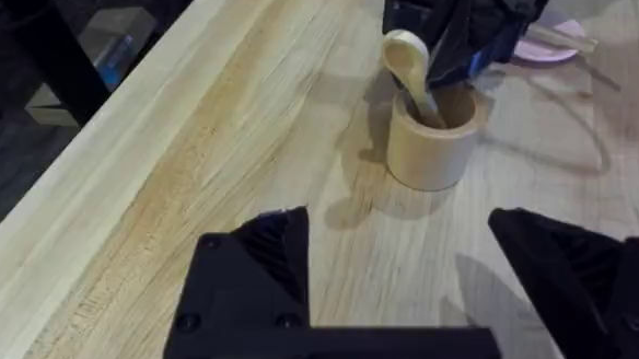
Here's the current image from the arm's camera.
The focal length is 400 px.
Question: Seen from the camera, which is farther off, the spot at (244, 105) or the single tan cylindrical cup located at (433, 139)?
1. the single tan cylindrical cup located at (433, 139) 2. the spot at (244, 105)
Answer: 2

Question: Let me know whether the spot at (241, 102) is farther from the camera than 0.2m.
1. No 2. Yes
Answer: 2

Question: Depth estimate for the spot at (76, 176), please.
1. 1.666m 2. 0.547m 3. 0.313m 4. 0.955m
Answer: 3

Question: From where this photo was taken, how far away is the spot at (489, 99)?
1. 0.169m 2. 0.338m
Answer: 2

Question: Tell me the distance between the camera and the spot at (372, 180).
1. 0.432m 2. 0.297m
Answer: 2

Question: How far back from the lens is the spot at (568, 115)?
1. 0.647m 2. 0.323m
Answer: 2

